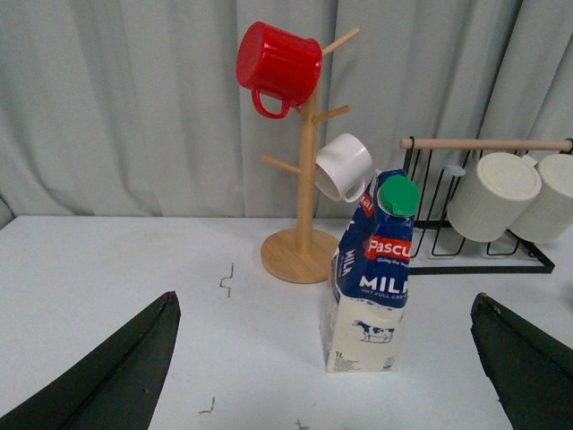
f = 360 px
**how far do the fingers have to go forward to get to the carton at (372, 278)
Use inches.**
6.0in

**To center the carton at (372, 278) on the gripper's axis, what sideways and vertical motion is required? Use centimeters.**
right by 6.1cm / down by 11.8cm

